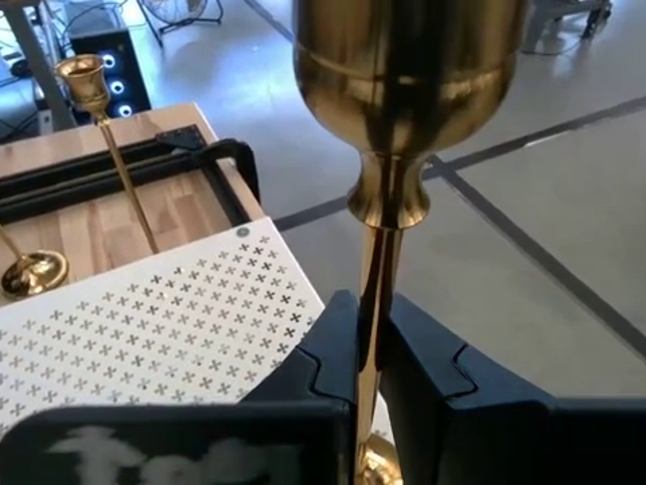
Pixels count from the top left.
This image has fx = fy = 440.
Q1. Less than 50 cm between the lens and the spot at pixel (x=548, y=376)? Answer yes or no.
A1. No

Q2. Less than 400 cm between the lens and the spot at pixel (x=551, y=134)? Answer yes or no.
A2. Yes

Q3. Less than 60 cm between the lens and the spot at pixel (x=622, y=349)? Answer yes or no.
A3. No

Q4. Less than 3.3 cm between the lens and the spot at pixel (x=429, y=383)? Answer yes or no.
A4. No

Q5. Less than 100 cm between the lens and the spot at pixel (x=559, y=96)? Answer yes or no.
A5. No

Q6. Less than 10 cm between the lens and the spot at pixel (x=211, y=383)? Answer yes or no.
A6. No

